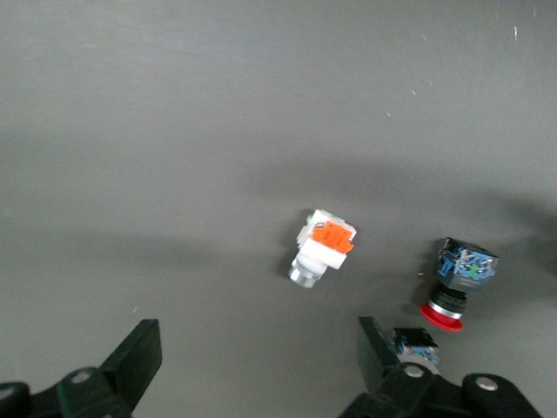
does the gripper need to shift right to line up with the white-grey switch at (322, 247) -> yes
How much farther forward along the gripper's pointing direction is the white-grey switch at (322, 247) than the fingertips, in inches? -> 4.3 in
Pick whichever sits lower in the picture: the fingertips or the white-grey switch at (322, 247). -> the fingertips
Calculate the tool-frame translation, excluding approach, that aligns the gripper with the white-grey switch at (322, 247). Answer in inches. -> right: 1.7 in, up: 1.0 in
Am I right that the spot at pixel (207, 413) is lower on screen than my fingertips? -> yes
